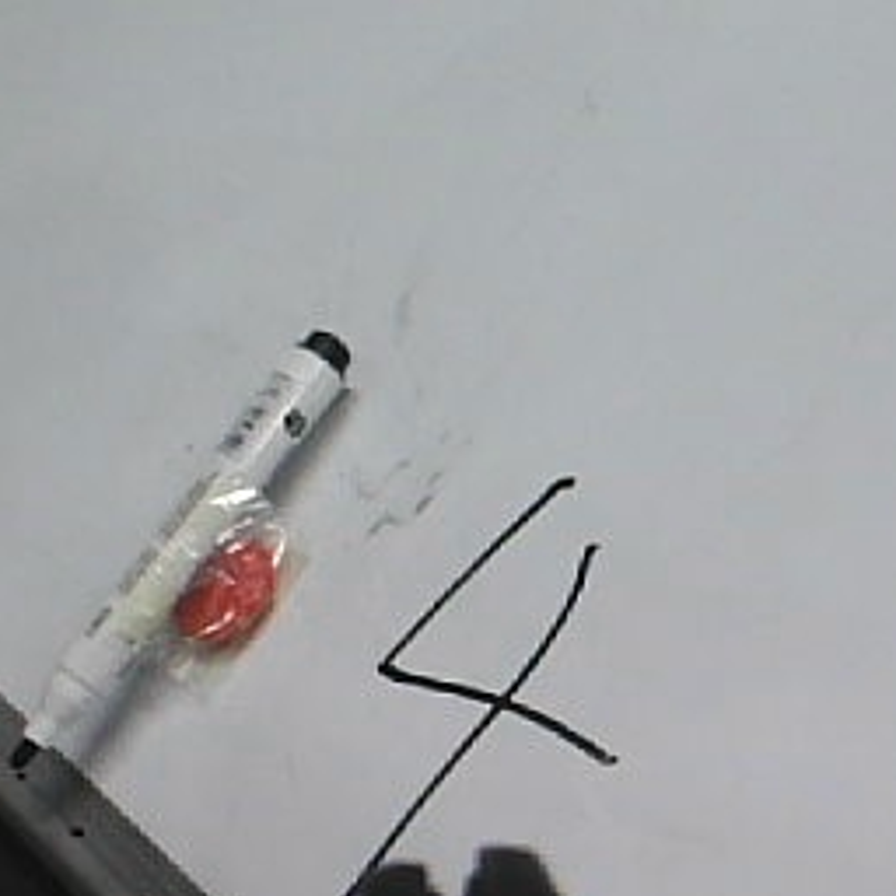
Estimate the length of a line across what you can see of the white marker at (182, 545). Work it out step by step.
Actual span ≈ 13.5 cm
Endpoints: (17, 764), (339, 340)
Span in the image = √((339 - 17)² + (764 - 340)²) = 532 px
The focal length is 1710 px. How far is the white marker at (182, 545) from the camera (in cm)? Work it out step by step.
Depth = focal length · actual span / span in the image = 1710 · 13.5 / 532 = 43.4 cm
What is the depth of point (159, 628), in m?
0.424
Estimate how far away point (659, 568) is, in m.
0.363
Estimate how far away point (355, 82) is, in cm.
50.9
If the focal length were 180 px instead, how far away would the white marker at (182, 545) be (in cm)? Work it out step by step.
Depth = focal length · actual span / span in the image = 180 · 13.5 / 532 = 4.6 cm
